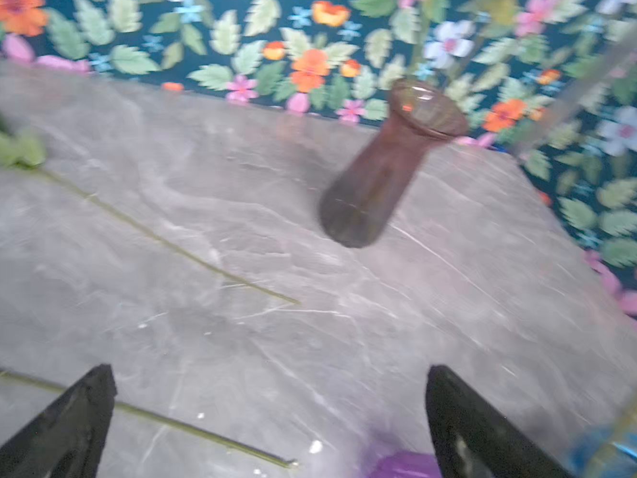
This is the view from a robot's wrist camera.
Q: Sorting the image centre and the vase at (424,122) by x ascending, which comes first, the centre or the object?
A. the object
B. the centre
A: B. the centre
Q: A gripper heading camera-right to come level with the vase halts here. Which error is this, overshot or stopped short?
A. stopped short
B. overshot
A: A. stopped short
